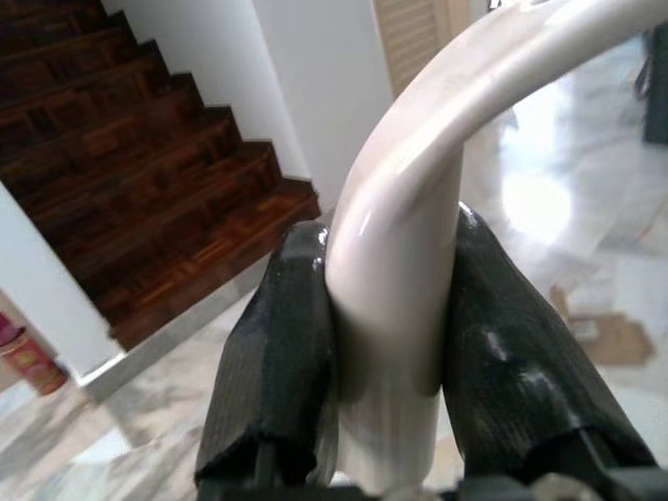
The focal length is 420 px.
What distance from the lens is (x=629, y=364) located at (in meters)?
0.860

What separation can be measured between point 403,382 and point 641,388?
0.992m

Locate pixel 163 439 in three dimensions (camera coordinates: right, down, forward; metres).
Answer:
(-0.421, 0.481, 1.032)

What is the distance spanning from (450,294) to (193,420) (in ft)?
3.736

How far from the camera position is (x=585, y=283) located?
3.482ft

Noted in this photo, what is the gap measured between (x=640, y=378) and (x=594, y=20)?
995 mm

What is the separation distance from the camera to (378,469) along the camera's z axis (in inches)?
3.36

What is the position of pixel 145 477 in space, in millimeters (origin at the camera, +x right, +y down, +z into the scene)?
(-432, 533, 960)

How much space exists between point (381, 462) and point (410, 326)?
37 mm

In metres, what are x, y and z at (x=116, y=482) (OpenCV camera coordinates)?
(-0.503, 0.551, 0.970)

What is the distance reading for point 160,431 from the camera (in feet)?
3.461

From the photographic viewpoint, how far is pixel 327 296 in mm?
67

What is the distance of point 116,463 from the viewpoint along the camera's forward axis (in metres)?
1.010

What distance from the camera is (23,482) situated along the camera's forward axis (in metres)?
1.047

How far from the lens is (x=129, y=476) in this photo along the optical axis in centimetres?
97.3

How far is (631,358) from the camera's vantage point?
864 mm

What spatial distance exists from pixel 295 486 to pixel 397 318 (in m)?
0.052

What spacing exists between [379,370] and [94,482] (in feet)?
3.956

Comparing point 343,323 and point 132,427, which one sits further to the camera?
point 132,427
